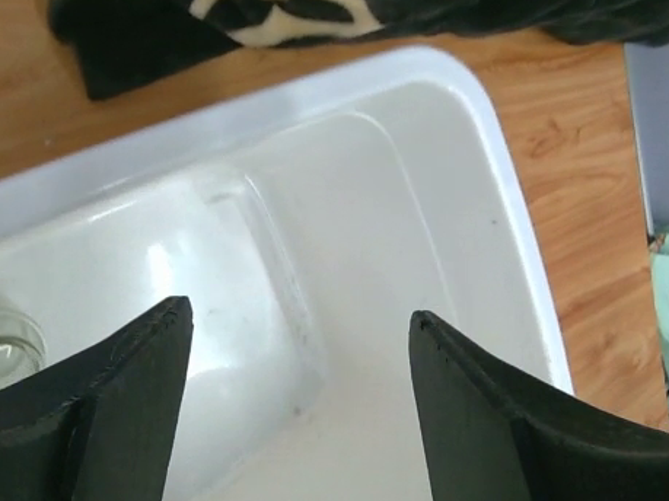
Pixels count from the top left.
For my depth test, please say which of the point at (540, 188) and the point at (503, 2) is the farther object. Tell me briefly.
The point at (540, 188) is farther.
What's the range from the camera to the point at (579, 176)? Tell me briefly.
Roughly 587 mm from the viewpoint.
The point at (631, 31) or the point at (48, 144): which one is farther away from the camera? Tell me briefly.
The point at (631, 31), it's more distant.
